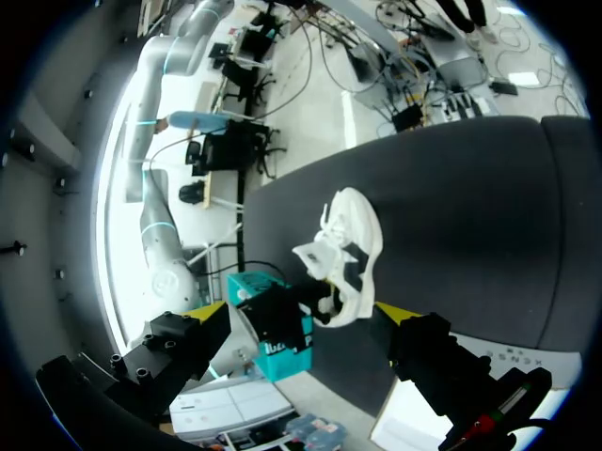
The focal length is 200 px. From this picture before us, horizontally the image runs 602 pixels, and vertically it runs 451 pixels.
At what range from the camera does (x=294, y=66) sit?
2068mm

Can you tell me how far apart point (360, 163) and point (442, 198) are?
8.08 inches

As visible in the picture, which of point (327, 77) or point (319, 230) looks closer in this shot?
point (319, 230)

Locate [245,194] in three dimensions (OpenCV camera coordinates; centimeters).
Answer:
(-98.6, -63.8, 326.7)

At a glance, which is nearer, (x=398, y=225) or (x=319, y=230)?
(x=398, y=225)

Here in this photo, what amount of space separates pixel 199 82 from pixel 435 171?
4.354 m

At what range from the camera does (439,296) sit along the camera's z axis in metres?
0.270

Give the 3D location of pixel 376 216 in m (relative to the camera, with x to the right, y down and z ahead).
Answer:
(0.151, -0.030, 0.386)

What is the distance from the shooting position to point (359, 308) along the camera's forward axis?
0.382 metres

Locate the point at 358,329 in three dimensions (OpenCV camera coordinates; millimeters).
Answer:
(134, 235, 421)

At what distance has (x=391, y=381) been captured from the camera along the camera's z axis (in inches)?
12.69

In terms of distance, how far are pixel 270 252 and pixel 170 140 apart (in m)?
3.140

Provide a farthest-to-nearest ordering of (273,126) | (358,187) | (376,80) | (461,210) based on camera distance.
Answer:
(273,126)
(376,80)
(358,187)
(461,210)

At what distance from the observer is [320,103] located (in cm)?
168.1

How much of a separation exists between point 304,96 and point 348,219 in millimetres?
2147

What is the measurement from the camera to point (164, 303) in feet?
0.746

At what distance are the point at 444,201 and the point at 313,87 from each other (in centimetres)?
212.1

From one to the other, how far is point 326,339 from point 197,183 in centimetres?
301.8

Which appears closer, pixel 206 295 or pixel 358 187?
pixel 358 187

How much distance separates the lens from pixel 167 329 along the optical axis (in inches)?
2.49

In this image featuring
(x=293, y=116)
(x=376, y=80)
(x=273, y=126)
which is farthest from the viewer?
(x=273, y=126)

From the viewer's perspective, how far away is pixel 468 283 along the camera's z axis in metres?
0.227

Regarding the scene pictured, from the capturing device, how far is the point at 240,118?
2817 mm
